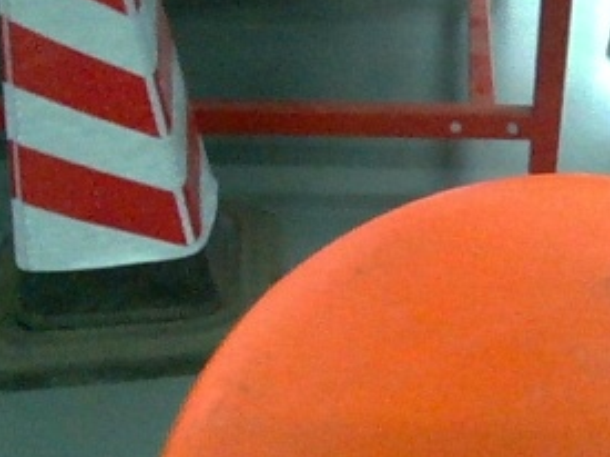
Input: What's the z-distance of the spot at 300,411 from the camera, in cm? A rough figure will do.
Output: Around 9 cm.
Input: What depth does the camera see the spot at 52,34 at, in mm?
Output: Around 966 mm.
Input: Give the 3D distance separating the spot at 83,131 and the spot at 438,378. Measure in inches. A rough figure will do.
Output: Around 38 in.
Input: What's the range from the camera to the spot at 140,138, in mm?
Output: Around 1011 mm.
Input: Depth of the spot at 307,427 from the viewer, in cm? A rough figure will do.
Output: Around 9 cm.
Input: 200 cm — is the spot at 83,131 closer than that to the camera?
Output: Yep.
